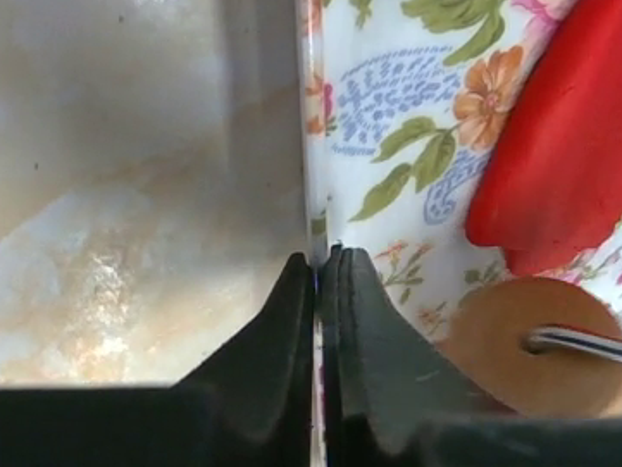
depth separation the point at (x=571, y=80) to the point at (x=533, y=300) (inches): 1.4
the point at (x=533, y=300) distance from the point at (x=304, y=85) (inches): 3.7
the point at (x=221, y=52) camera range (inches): 4.6
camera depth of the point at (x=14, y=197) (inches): 4.6
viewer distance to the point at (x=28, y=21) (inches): 3.9
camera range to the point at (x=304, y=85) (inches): 5.0
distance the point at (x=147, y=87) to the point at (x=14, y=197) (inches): 1.0
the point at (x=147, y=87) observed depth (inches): 4.5
